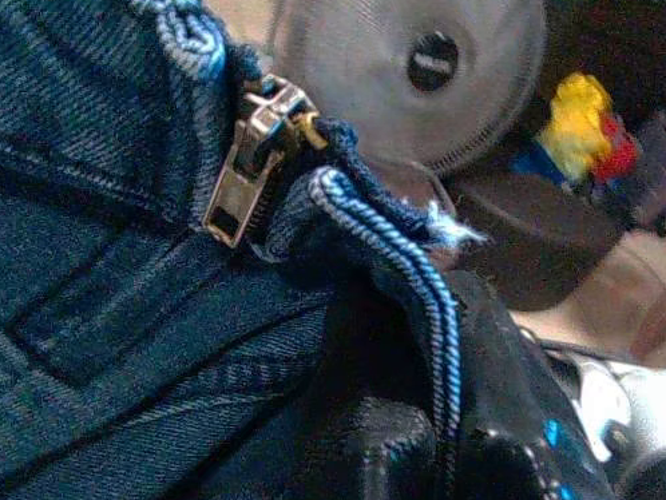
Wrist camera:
[request] Point column 74, row 350 is how far from the camera, in centimetres? A rough figure will do. Just the number.
[reply] 11
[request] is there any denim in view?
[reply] Yes, dark blue denim.
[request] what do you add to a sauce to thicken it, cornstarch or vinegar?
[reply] Cornstarch
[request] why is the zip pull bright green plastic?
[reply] It isn't green plastic, the zip pull is shiny metal.
[request] How far into the scene is point column 181, row 471, counting from the camera, in centimetres? A rough figure will do. Just the number.
[reply] 10
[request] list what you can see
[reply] Blue denim, metal zip pull, frayed fabric edge, round translucent disc, yellow-red-blue object, black object, white object
[request] How far from the camera would you say the zip at column 256, row 154 is, in centimetres? A rough figure will do. Just the number.
[reply] 8
[request] Find the distance between point column 80, row 435 and the camera. Measure in centimetres. A rough figure will do. Just the number.
[reply] 11
